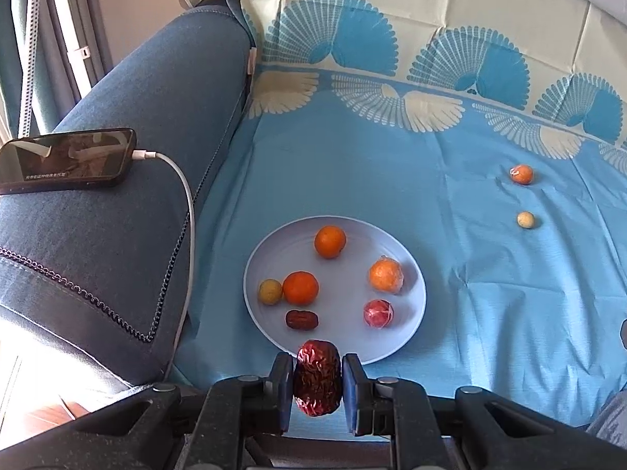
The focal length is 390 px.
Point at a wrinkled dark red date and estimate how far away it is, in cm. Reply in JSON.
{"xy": [317, 379], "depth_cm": 13.9}
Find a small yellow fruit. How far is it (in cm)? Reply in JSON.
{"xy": [268, 288], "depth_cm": 40.7}
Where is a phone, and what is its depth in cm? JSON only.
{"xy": [71, 160], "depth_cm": 29.9}
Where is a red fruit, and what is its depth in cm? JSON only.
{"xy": [377, 312], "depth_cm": 39.9}
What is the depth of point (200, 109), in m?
0.47
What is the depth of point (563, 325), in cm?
42.8
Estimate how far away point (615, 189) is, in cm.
61.8
